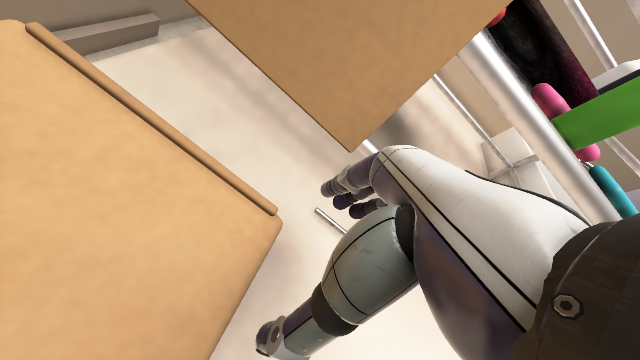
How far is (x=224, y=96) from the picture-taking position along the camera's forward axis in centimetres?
31.7

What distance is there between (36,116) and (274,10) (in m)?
0.10

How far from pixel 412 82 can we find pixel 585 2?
1445mm

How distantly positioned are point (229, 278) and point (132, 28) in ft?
4.53

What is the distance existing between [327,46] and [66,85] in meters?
0.12

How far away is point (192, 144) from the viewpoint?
4.93 inches

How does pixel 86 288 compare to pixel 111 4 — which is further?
pixel 111 4

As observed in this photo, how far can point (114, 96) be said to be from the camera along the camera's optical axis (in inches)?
4.53

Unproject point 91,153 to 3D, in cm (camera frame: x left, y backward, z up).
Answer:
(9.6, -10.1, 1.1)

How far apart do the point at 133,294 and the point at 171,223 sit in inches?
1.16

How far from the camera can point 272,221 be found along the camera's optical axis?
0.14 metres

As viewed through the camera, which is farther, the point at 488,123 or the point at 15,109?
the point at 488,123

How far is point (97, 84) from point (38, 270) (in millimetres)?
84

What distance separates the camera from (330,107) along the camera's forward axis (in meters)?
0.11

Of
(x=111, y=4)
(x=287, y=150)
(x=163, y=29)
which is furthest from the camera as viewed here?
(x=163, y=29)

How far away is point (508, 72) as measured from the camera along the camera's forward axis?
209mm

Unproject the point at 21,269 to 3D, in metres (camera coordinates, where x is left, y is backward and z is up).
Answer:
(0.095, -0.076, -0.028)

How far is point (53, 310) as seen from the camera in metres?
0.08

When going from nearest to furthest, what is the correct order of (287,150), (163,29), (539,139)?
(539,139), (287,150), (163,29)

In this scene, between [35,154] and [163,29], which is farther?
[163,29]

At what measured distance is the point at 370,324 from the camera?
294 millimetres

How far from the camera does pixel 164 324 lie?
0.297 feet

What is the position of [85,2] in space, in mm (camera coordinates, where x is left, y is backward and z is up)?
(834, -850, 631)
